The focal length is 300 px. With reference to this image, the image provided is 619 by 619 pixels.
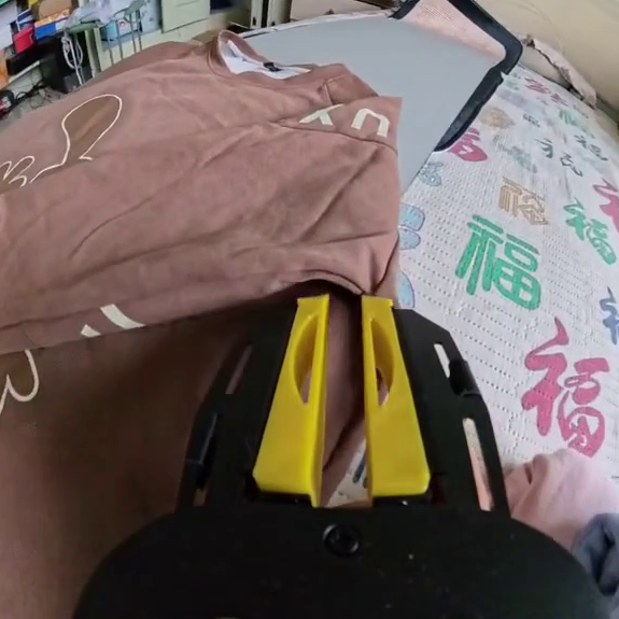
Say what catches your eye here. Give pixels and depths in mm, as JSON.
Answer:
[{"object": "bedspread", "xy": [573, 289], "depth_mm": 268}, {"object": "shirt", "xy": [153, 192], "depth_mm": 233}, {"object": "grey board", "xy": [401, 73], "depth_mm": 476}]

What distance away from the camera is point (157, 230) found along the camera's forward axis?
0.703ft

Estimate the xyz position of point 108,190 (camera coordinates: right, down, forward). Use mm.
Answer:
(-183, -104, 230)

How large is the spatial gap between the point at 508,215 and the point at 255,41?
1.994 feet

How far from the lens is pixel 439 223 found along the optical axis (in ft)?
0.949

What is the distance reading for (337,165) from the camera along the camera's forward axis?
264mm

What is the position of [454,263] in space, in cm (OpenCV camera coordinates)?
(13.7, -4.4, 26.6)

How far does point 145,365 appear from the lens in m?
0.179

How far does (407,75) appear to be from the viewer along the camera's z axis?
0.475 metres

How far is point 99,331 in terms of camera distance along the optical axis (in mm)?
180

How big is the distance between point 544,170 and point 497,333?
383 millimetres

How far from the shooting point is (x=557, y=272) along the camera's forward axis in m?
0.276

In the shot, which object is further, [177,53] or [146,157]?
[177,53]

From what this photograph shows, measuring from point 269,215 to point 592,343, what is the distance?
352 mm

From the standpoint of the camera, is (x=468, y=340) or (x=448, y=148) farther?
(x=448, y=148)

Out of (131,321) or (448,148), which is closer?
(131,321)

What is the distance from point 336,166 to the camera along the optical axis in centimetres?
26.3

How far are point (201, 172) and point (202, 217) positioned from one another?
57 mm
